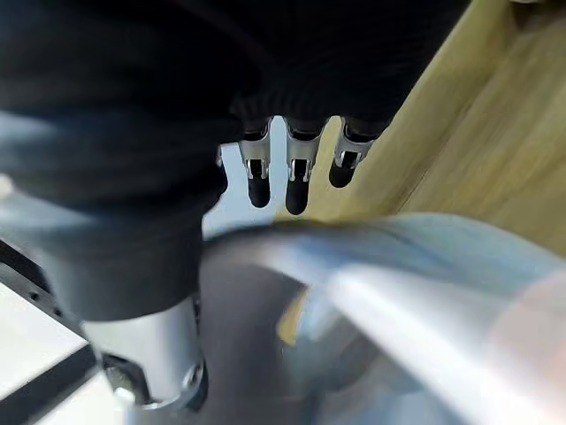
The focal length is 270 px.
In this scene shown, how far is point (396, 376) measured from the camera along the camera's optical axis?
13.7 centimetres

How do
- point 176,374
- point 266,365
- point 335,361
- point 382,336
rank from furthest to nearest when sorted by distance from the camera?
1. point 335,361
2. point 266,365
3. point 382,336
4. point 176,374

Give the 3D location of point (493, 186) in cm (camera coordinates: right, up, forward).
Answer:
(11.2, 1.9, 13.7)

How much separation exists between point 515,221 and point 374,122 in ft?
0.32

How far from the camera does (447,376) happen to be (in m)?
0.09

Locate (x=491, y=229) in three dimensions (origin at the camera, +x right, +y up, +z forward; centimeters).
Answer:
(10.7, -0.3, 13.3)

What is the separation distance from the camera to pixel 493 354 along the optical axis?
0.09m

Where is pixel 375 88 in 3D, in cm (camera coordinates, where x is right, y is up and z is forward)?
(2.5, 3.4, 6.6)

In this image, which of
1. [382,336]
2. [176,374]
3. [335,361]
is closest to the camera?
[176,374]

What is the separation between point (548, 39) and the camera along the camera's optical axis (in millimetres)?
121

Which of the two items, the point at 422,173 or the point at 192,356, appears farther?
the point at 422,173

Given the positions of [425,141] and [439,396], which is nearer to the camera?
[439,396]

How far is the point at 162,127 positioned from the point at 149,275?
30 millimetres

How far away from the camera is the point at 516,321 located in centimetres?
10.4

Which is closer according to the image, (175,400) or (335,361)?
(175,400)

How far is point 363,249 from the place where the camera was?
4.25 inches

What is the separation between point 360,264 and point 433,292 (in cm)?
3.1

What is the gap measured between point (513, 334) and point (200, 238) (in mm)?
120

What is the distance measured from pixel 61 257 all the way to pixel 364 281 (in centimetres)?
8.5

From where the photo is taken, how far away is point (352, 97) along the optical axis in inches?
2.65

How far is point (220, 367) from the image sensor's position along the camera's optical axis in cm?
9.3

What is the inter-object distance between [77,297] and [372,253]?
0.321 feet

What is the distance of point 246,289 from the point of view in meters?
0.10
